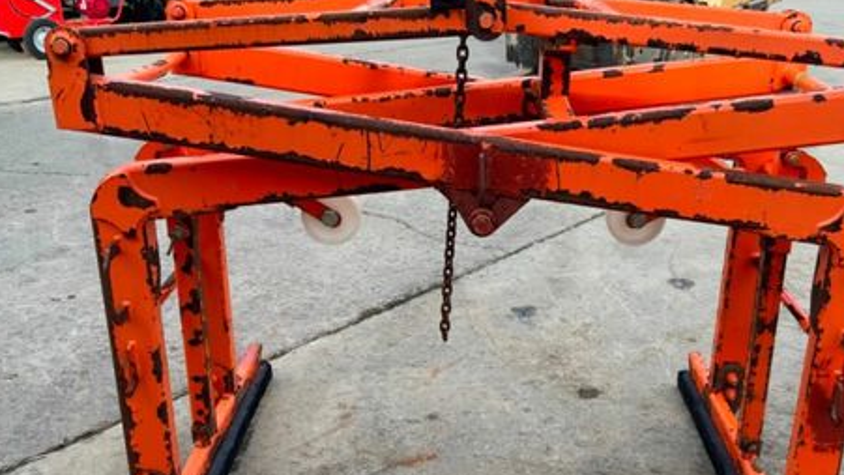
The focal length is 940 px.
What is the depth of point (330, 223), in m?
2.375
